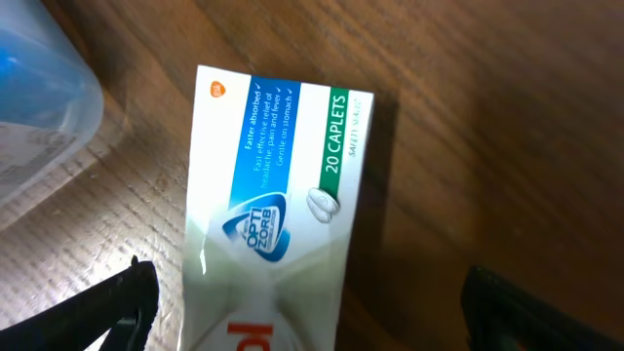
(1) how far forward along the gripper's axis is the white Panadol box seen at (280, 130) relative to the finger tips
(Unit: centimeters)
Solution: That'd be 1.0 cm.
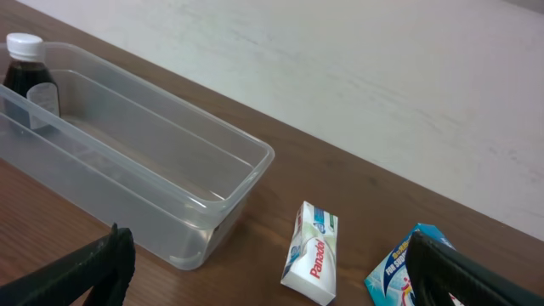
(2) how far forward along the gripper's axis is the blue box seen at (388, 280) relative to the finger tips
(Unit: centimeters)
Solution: That'd be 13.5 cm.
